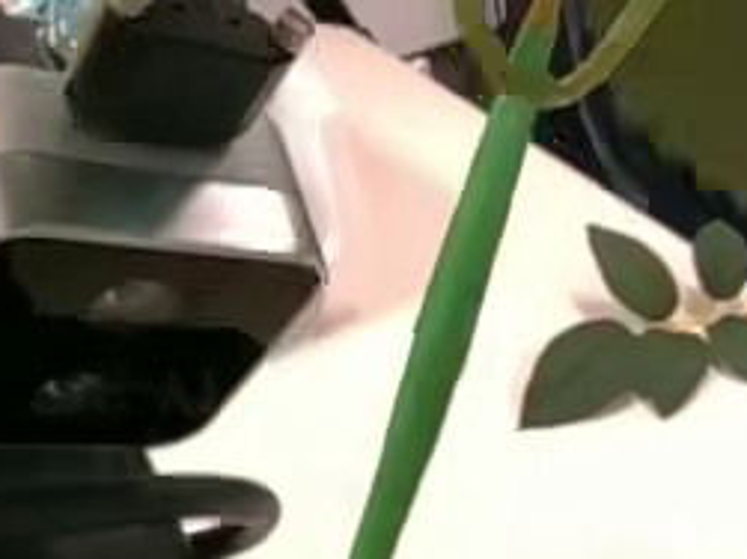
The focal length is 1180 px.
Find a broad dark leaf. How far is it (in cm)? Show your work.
Pixel: (638, 278)
Opposite edges: (590, 230), (670, 310)
Size in the image = √((670 − 590)² + (310 − 230)²) = 113 px
Physical size ≈ 5.5 cm
Distance from the camera = focal length × physical size ÷ size in the image = 1180 × 5.5 ÷ 113 = 57.4 cm
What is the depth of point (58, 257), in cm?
12.1
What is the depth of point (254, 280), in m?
0.133
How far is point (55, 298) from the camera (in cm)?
12.6
